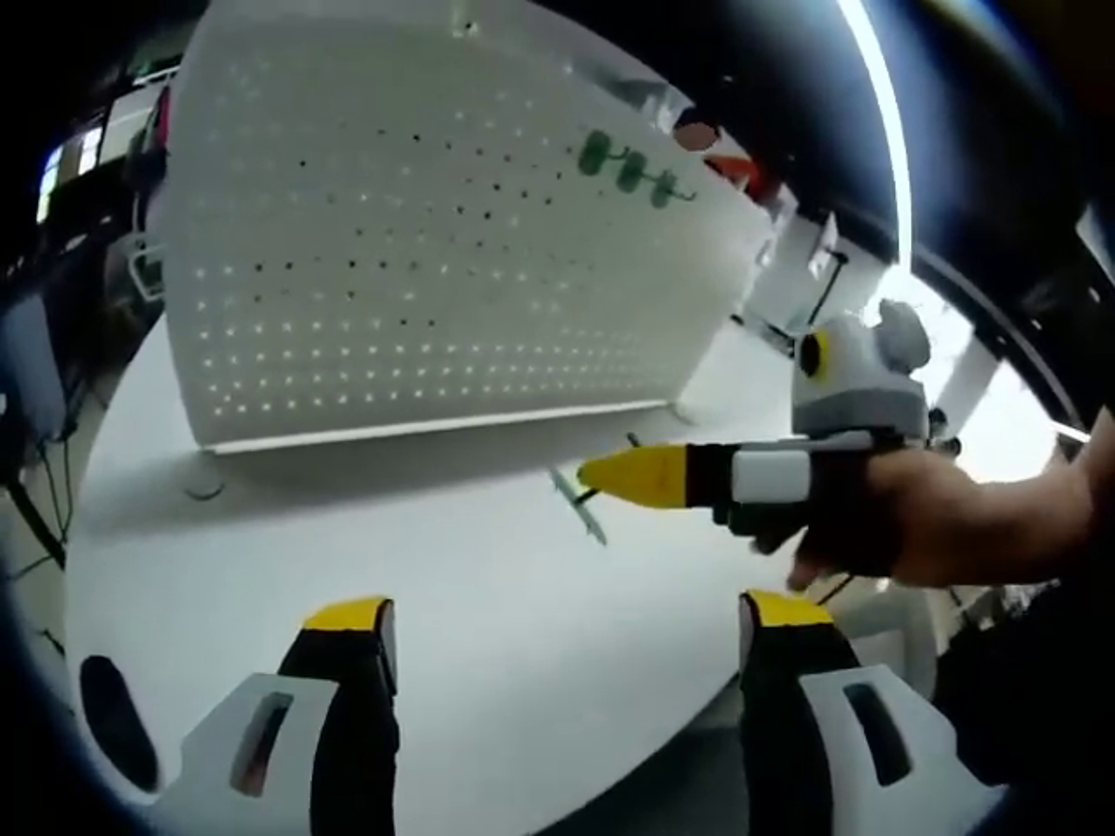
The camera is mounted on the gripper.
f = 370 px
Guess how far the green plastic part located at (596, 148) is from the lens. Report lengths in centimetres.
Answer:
26.3 cm
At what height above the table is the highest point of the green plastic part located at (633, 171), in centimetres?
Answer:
33.3 cm
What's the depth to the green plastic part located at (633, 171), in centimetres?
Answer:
29.7 cm
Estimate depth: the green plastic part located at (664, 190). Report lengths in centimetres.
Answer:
33.2 cm
